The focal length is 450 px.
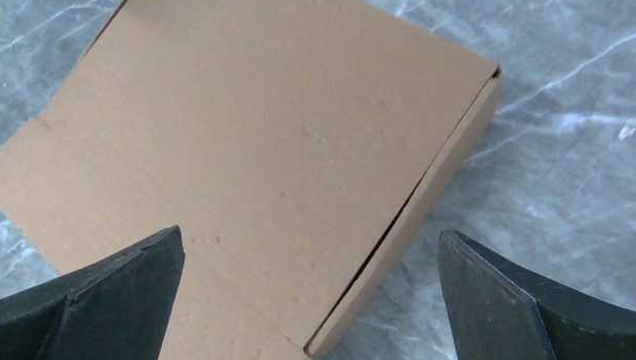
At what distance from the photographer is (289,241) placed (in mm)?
246

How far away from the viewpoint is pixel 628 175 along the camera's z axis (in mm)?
261

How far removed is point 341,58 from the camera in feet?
0.87

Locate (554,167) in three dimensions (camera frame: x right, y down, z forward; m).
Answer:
(0.146, -0.008, 0.274)

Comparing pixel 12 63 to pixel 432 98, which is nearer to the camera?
pixel 432 98

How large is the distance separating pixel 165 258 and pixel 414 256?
0.617ft

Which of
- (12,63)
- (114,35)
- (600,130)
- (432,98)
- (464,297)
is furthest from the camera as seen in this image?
(12,63)

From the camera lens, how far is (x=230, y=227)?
0.26 meters

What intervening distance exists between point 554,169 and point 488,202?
45 millimetres

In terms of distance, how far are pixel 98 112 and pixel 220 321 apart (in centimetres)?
16.9

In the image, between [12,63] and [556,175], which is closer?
[556,175]

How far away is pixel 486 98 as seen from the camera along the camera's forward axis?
235 millimetres

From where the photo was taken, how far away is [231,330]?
0.24 meters

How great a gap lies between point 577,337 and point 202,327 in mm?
213

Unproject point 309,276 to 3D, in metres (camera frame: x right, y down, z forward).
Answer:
(-0.004, 0.051, 0.238)

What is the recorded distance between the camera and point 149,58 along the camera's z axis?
1.011 ft

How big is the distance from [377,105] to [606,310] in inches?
7.33

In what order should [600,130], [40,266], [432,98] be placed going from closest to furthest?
[432,98], [600,130], [40,266]

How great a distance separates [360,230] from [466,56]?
111 mm

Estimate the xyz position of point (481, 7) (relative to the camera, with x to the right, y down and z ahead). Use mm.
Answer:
(115, -121, 314)

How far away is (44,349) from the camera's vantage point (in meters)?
0.08

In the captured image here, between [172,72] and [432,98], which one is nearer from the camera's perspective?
[432,98]

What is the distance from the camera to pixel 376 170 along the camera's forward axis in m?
0.24
